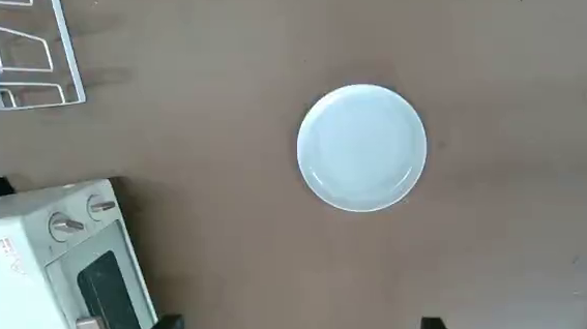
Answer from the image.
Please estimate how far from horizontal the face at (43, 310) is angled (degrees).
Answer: 2 degrees
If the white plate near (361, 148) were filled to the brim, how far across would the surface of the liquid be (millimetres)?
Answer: 169 mm
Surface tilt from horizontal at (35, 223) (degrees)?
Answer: 90 degrees
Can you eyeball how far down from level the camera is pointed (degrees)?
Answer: 75 degrees
